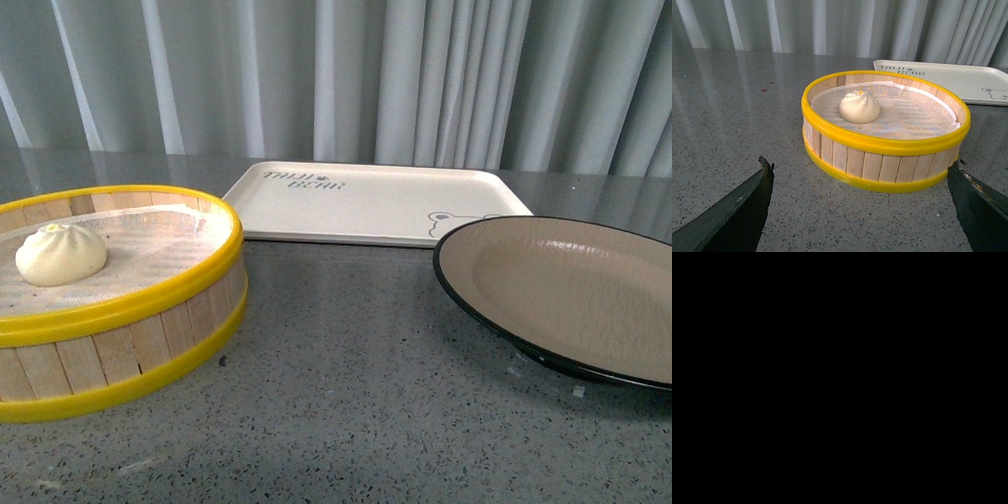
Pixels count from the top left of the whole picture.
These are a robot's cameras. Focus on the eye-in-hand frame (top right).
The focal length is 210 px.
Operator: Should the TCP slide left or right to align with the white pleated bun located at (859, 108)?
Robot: Right
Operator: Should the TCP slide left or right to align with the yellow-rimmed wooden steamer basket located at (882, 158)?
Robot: Right
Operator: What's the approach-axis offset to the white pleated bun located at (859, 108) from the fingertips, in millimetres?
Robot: 179 mm
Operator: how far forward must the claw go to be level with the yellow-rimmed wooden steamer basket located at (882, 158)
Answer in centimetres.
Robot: 8.4 cm
